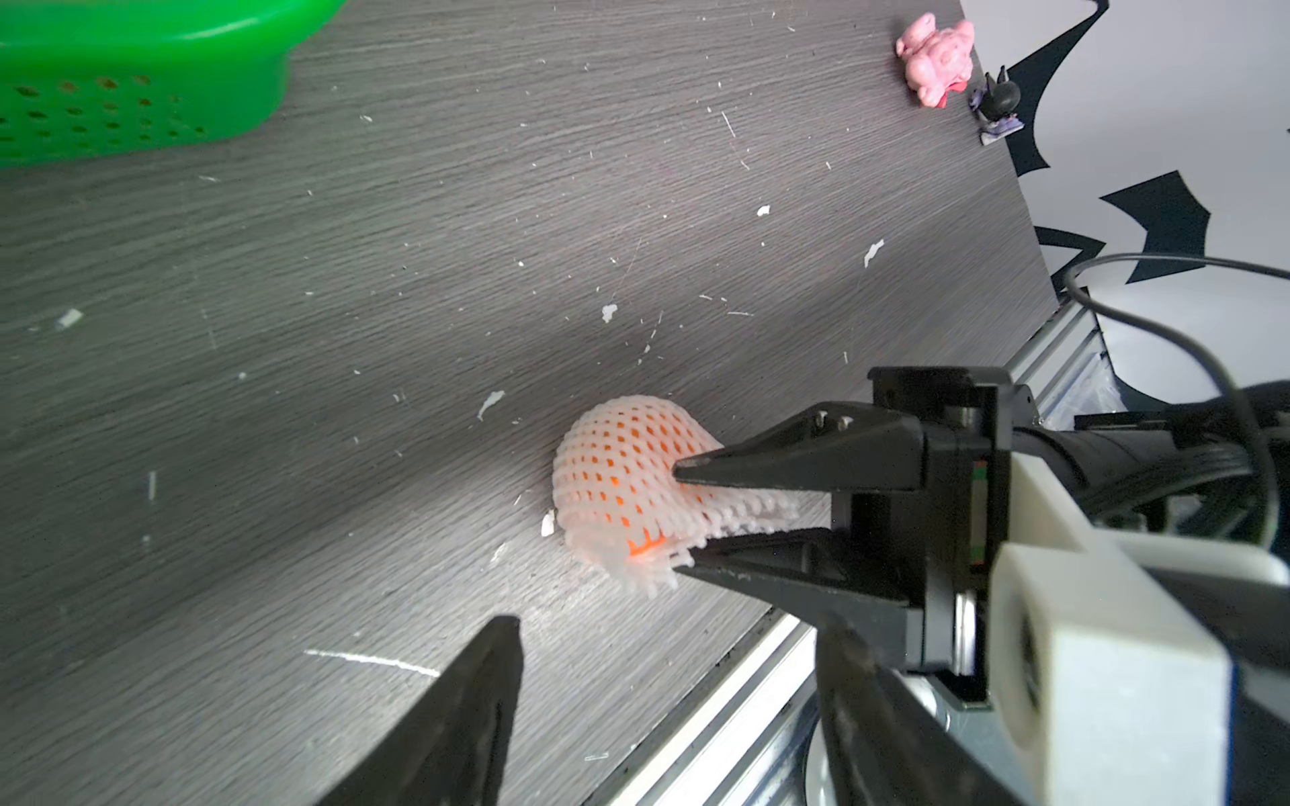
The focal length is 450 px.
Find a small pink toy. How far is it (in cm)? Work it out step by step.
Location: (934, 52)
Endpoints: (901, 58), (971, 62)
Size in the image = √((971 - 901)² + (62 - 58)²) = 70 px
True size ≈ 5.9 cm
Distance = focal length × true size / size in the image = 450 × 5.9 / 70 = 37.9 cm
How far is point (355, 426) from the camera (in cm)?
18.2
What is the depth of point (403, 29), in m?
0.21
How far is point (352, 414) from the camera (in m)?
0.18
